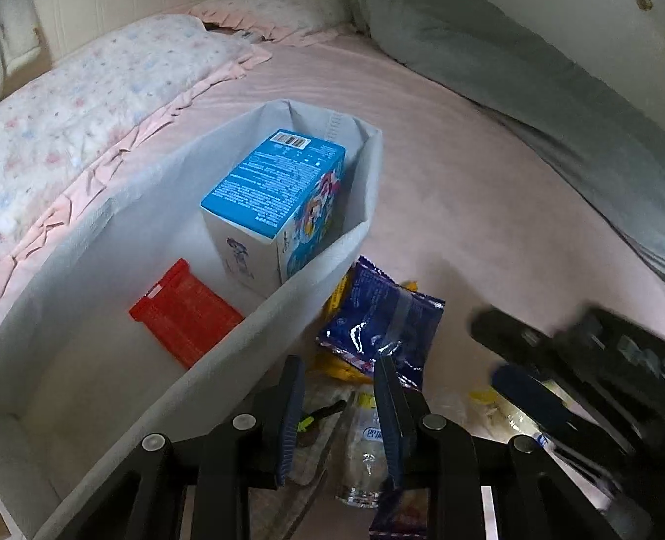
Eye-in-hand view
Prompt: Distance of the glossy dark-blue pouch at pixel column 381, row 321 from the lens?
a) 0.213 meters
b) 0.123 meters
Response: a

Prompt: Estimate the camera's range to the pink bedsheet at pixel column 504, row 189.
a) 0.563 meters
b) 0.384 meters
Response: b

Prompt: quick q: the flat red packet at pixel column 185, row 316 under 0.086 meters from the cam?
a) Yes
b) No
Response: b

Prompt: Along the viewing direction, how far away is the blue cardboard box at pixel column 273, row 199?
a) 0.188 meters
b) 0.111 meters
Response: a

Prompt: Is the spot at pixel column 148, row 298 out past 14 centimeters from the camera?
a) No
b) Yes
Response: b

